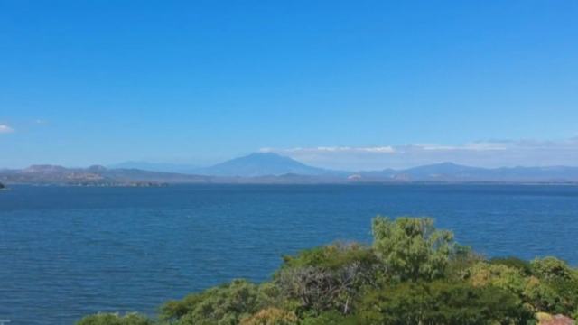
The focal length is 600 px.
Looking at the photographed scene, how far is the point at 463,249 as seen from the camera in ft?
125

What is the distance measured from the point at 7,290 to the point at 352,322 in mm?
35835

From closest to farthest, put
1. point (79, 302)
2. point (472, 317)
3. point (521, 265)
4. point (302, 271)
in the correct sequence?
point (472, 317) < point (302, 271) < point (521, 265) < point (79, 302)

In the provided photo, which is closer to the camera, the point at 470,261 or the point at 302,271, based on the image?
the point at 302,271

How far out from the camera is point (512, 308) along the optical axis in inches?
976

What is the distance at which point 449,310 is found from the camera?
22938mm

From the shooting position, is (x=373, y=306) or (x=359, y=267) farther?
(x=359, y=267)

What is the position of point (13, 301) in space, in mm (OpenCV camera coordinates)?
(-20438, 10303, 44750)

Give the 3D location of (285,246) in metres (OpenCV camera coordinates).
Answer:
(-0.38, 10.02, 72.25)

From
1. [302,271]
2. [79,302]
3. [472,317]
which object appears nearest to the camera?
[472,317]

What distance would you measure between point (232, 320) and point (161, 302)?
18375 millimetres

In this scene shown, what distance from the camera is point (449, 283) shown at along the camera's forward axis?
82.9ft

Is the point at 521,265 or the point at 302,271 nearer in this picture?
the point at 302,271

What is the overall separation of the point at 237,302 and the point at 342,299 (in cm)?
500

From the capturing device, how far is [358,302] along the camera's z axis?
1097 inches

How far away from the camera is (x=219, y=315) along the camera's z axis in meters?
27.7

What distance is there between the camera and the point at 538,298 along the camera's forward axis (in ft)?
95.2

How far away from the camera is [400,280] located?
28.1 meters

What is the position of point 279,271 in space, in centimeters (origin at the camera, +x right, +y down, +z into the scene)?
(-51, 586, 3244)

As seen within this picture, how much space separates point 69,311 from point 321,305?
69.7ft

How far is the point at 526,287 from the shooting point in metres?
28.8

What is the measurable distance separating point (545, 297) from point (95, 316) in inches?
832

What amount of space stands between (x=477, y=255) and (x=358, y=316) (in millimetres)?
19392
